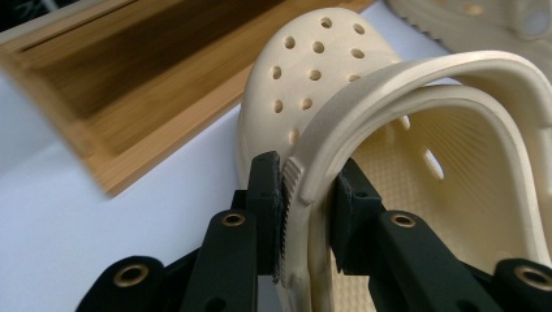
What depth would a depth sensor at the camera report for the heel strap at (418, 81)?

approximately 0.075 m

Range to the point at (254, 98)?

approximately 0.141 m

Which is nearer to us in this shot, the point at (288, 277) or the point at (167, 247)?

the point at (288, 277)

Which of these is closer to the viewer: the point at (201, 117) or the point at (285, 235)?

the point at (285, 235)

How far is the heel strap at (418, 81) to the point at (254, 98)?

approximately 0.082 m

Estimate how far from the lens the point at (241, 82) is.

approximately 0.240 m

